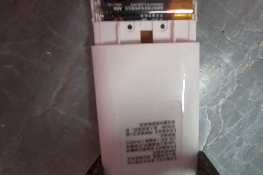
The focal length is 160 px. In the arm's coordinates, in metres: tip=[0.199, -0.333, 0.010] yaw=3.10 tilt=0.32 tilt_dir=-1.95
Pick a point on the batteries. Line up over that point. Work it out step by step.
Batteries: pixel (144, 1)
Spot straight below the gripper: (149, 163)
Gap right in the image ≈ -0.003 m
Gap up in the image ≈ 0.086 m
Image right, in the arm's axes = (cos(yaw), sin(yaw)) = (cos(3.10), sin(3.10)) = (-0.999, 0.042)
Image up, in the arm's axes = (-sin(yaw), cos(yaw)) = (-0.042, -0.999)
Move = gap right * image right + gap up * image up = -0.003 * (-0.999, 0.042) + 0.086 * (-0.042, -0.999) = (-0.001, -0.086) m
Goal = tip + move = (0.199, -0.333) + (-0.001, -0.086) = (0.198, -0.419) m
Length of the move = sqrt((-0.001)^2 + (-0.086)^2) = 0.086 m
Lined up before the move (within 0.02 m)? 0.086 >= 0.02, so no
